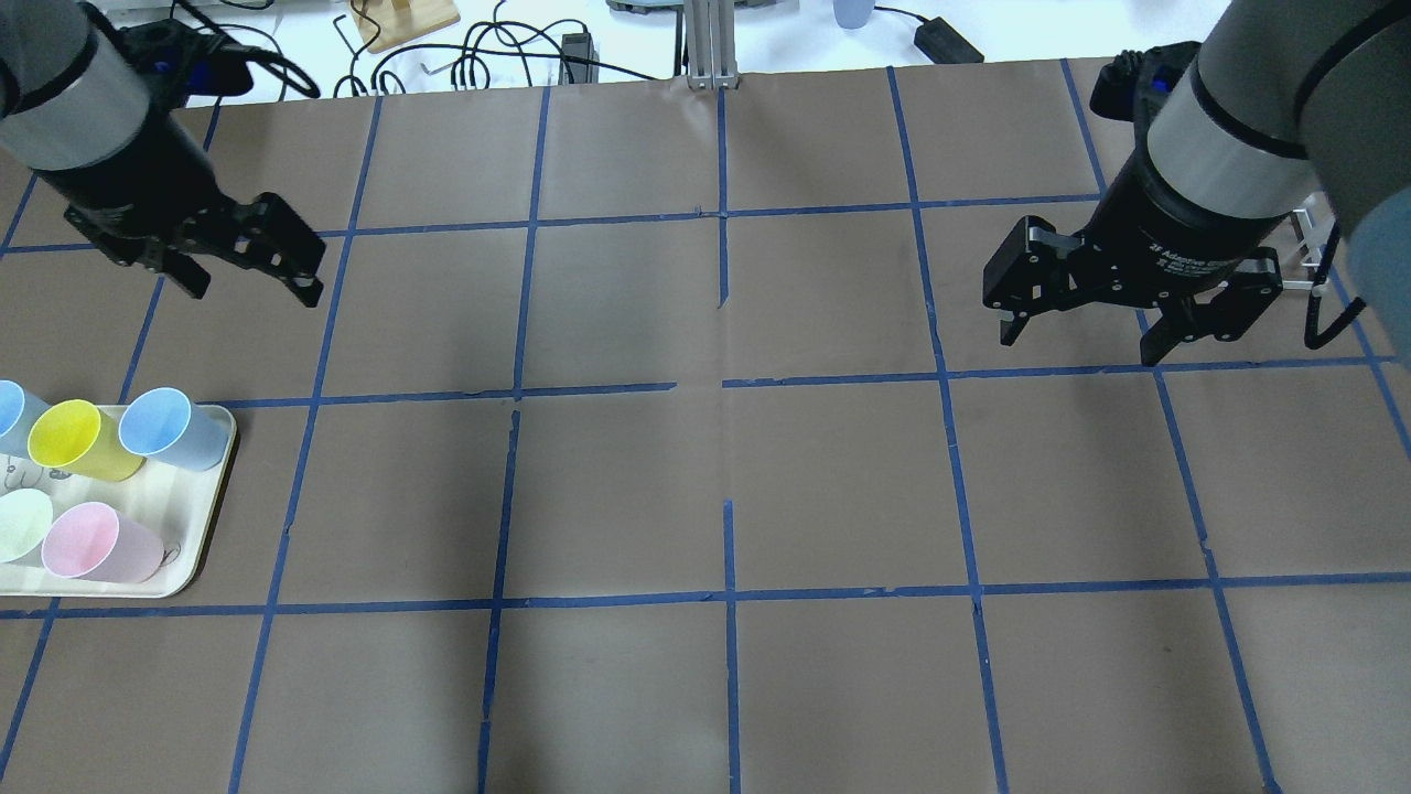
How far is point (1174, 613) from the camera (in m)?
0.755
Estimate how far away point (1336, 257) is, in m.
0.252
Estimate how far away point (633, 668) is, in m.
0.764
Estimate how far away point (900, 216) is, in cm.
96.2
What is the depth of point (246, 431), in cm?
89.6
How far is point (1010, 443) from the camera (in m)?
0.834
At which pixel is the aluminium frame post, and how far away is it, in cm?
(710, 24), 97.0 cm
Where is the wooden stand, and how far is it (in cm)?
(381, 24), 125.9 cm
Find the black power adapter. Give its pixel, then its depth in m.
(579, 62), 1.186 m
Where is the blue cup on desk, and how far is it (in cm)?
(849, 13), 118.8 cm
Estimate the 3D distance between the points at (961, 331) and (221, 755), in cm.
89.0
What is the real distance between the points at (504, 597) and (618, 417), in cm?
22.7
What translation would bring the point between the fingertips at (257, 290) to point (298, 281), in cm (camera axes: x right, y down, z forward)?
4.9, -0.2, -3.4
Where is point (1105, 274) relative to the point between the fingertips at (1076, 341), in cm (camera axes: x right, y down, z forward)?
-2.4, -3.2, -8.5
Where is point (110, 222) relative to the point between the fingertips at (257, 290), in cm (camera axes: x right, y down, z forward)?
-0.7, -2.2, -13.3
